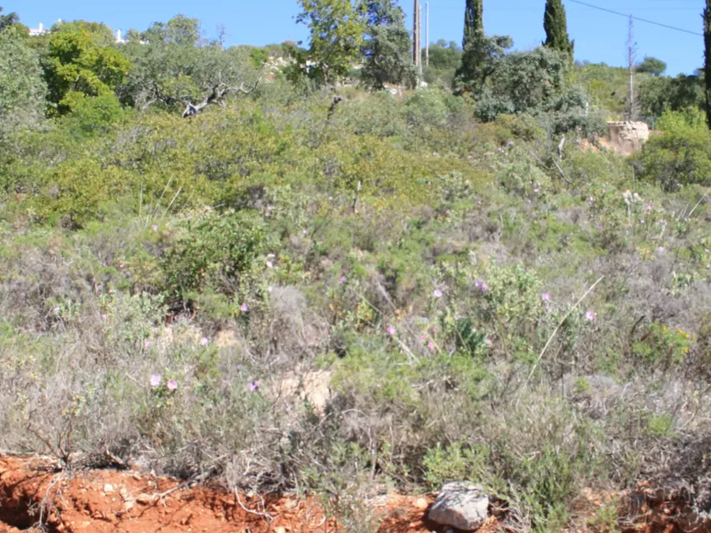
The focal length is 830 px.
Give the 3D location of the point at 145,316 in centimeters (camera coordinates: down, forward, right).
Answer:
(36, 611, -152)

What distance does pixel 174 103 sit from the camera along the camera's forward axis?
2477 centimetres

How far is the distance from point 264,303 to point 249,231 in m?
1.13

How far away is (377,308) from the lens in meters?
6.40

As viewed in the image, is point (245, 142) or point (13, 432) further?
point (245, 142)

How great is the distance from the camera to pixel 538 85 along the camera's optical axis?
1085 inches

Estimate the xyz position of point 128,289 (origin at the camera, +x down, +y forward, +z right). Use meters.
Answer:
(0.19, 6.98, -1.87)

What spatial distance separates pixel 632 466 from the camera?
3635 millimetres

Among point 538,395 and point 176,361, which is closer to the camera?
point 538,395

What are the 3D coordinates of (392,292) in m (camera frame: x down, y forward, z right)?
(0.21, 6.75, 0.31)

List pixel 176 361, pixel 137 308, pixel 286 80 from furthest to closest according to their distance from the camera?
1. pixel 286 80
2. pixel 137 308
3. pixel 176 361

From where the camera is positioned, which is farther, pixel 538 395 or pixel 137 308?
pixel 137 308

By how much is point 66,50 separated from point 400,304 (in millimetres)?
28666

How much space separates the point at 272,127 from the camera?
490 inches

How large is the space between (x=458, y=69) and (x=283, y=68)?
6695 mm

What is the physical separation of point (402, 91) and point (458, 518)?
2846 centimetres

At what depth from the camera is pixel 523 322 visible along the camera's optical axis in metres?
5.25

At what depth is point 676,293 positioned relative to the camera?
6.06 metres

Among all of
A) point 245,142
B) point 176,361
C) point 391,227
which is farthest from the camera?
point 245,142

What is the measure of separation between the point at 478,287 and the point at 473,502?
224 centimetres

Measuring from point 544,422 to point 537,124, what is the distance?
63.6ft

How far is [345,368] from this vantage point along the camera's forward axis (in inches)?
170

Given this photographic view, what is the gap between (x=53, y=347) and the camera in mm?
5436
